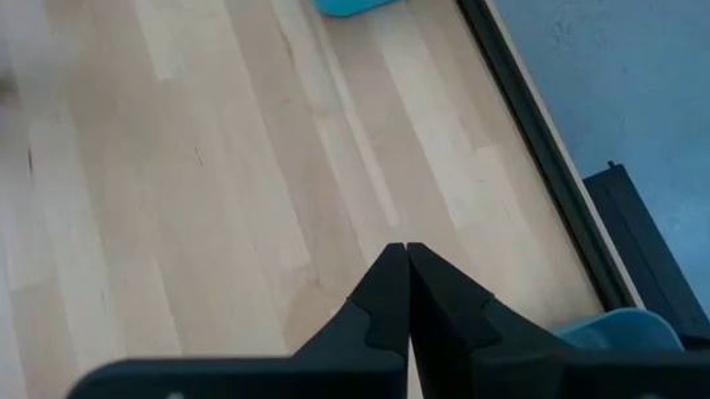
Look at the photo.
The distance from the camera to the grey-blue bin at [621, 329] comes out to 35.3 cm.
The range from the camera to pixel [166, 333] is 40.1 cm.
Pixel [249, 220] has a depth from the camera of 42.2 cm.
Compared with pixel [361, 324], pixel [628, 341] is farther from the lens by 29.2 cm.
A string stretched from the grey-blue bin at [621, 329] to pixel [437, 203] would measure 18.9 cm.
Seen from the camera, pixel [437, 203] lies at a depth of 42.3 cm.
